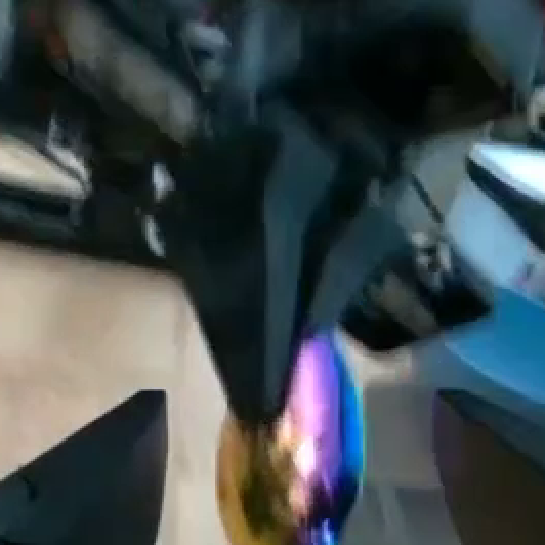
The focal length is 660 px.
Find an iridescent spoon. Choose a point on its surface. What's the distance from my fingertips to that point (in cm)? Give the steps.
Where the fingertips would meet: at (299, 412), depth ≈ 10.9 cm
Iridescent spoon: at (287, 459), depth ≈ 15.3 cm
Ahead = object depth - fingertip depth = 15.3 - 10.9 = 4.4 cm
Right of the fingertips ≈ 0.2 cm
Down from the fingertips ≈ 1.8 cm
Distance = sqrt(ahead^2 + right^2 + down^2) = sqrt(4.4^2 + 0.2^2 + 1.8^2) = 4.8 cm
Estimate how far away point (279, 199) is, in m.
0.179
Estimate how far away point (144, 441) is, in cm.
8.7
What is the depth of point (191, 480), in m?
0.391
